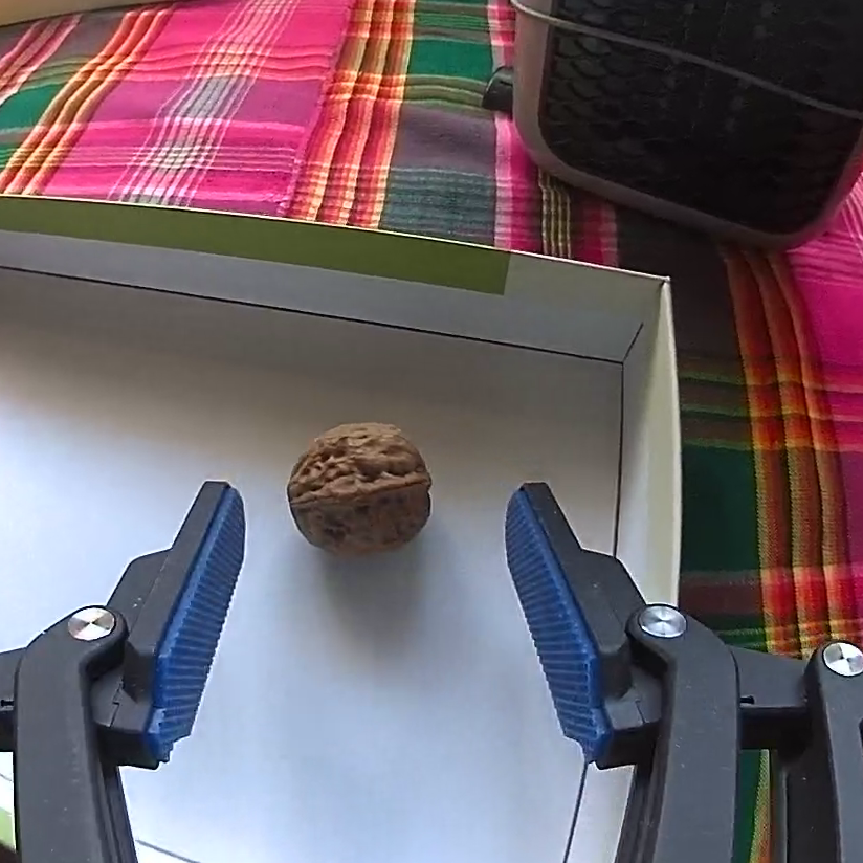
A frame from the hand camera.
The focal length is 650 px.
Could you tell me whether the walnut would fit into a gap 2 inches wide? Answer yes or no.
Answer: yes
